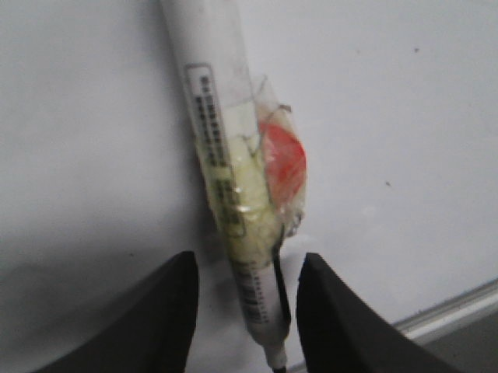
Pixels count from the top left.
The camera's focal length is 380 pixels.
Q: I need to point straight at the pen at 214,93. How much left/right, how much up/down?
Options: left by 8 millimeters / down by 58 millimeters | left by 8 millimeters / up by 58 millimeters
A: left by 8 millimeters / up by 58 millimeters
Q: Tell me how far into the scene the pen at 214,93 sits, measured from the camera.
Options: 85 millimeters | 179 millimeters
A: 85 millimeters
